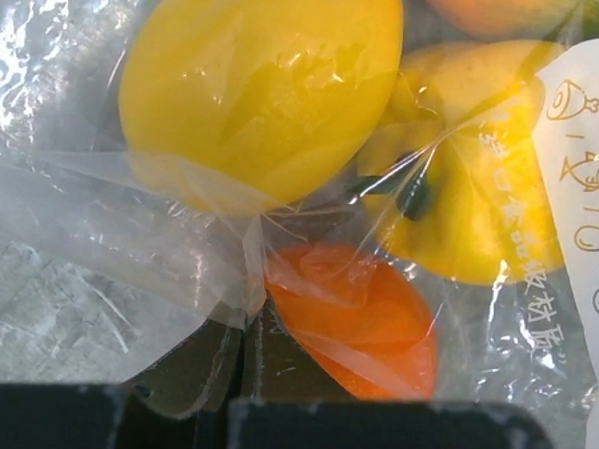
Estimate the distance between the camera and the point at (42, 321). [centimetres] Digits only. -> 19.9
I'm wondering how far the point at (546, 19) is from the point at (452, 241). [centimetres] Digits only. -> 7.1
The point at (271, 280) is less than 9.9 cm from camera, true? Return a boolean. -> False
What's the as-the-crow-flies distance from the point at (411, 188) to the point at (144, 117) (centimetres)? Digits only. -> 8.0
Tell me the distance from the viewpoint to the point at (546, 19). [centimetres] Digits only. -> 15.8
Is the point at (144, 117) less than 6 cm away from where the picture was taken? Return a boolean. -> False
